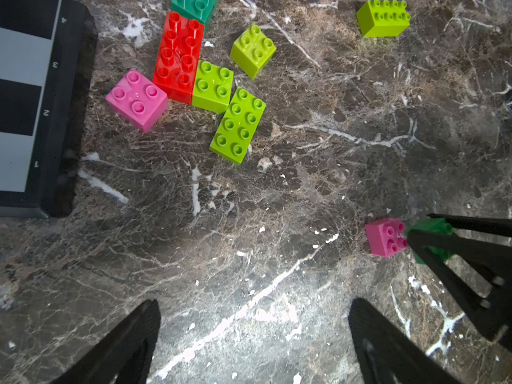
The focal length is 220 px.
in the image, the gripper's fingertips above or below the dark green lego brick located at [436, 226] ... below
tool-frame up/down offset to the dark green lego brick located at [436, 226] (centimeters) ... down 3.0
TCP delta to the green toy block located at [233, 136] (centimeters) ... left 1.5, then up 3.7, then forward 13.2
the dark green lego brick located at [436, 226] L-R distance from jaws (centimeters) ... right 16.8
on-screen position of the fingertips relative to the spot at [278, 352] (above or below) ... above
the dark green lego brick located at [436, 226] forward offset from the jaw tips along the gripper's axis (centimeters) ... 9.6
